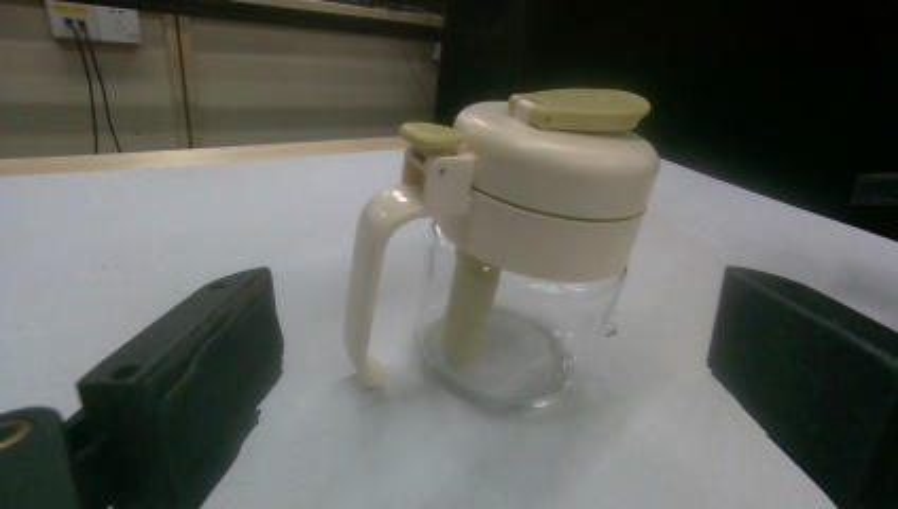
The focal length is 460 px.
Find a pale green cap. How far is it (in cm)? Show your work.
Position in the image: (581, 107)
Endpoints: (509, 111), (649, 111)
Size in pixels = 649 - 509 = 140 px
Physical size ≈ 5.1 cm
Depth = focal length · physical size / size in pixels = 460 · 5.1 / 140 = 16.8 cm
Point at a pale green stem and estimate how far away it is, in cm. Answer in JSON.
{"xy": [467, 308], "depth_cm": 18.2}
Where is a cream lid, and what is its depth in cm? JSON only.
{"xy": [562, 177], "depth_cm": 14.7}
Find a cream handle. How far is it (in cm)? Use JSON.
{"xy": [373, 278], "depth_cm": 16.6}
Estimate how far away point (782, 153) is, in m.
0.790
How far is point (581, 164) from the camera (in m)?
0.147
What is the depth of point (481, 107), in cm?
17.8
